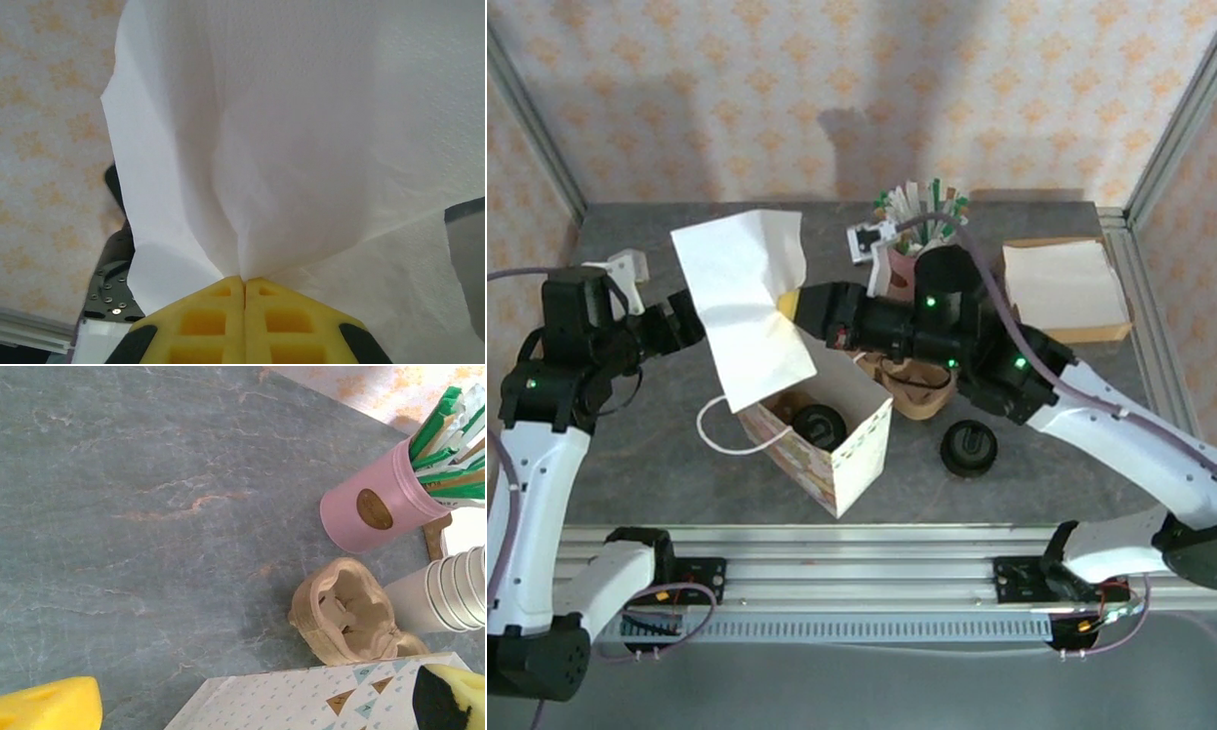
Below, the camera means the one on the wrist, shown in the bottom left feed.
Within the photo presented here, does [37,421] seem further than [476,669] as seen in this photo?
No

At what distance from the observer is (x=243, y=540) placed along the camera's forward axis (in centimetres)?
46.8

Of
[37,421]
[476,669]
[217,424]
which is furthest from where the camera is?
[476,669]

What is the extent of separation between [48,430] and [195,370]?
0.743ft

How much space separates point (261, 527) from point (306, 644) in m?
0.154

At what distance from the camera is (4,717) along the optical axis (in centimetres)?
7.3

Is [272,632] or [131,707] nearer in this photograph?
[131,707]

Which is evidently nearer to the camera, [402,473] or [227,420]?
[402,473]

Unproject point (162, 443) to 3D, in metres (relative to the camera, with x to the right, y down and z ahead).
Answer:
(-0.096, -0.125, 0.459)

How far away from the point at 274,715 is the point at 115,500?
27.9 cm

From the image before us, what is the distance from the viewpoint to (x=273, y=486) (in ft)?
1.720

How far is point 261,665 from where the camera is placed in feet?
1.387

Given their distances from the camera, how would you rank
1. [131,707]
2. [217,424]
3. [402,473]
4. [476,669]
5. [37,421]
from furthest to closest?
[476,669], [217,424], [402,473], [37,421], [131,707]

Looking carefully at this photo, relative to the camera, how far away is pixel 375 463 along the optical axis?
1.549 feet

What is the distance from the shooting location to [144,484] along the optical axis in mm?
430

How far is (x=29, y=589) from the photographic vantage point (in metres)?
0.340

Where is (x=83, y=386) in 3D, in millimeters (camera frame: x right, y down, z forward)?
(-180, -184, 434)

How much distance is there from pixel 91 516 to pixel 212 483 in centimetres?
15.2

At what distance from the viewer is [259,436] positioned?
1.782 ft

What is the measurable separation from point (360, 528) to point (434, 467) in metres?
0.130

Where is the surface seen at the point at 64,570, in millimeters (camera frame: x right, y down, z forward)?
(-165, 21, 358)

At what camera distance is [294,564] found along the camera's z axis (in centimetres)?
49.4

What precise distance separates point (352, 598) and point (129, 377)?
1.249 ft
